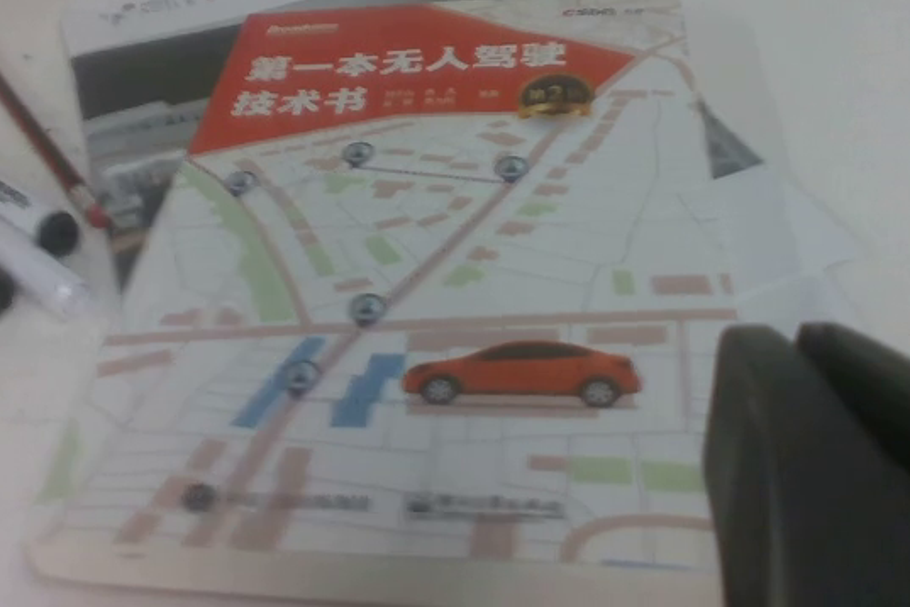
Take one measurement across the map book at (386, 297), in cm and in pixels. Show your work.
Physical size ≈ 17.9 cm
Endpoints: (127, 293), (733, 304)
Size in pixels = sqrt((733 - 127)^2 + (304 - 293)^2) = 606 px
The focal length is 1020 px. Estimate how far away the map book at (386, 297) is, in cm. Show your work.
Distance = focal length * physical size / size in pixels = 1020 * 17.9 / 606 = 30.1 cm
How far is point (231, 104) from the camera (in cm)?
38.9
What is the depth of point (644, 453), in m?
0.248
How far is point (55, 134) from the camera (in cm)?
42.4
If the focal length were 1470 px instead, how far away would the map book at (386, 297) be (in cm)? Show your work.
Distance = focal length * physical size / size in pixels = 1470 * 17.9 / 606 = 43.4 cm
